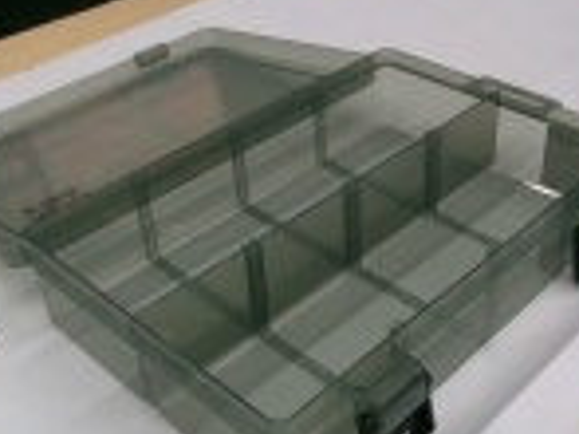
Prompt: Give the 3D distance separating pixel x=549, y=388 and pixel x=462, y=353.
Response: Approx. 3.0 centimetres.

Prompt: If I'm looking through this camera, how far away is pixel x=557, y=317?
Response: Approx. 30.5 centimetres.

Prompt: Find the depth of pixel x=462, y=353.
Response: Approx. 28.5 centimetres.

Prompt: Of pixel x=147, y=384 and pixel x=478, y=132, is the latter farther from the camera?
Response: Yes.

Prompt: Camera-to-pixel x=549, y=388 range?
Response: Approx. 27.8 centimetres.

Prompt: How far into the scene is pixel x=533, y=337, counting from the camera?
Response: Approx. 29.9 centimetres.

Prompt: Give the depth of pixel x=120, y=400 relative to the camera.
Response: Approx. 28.6 centimetres.

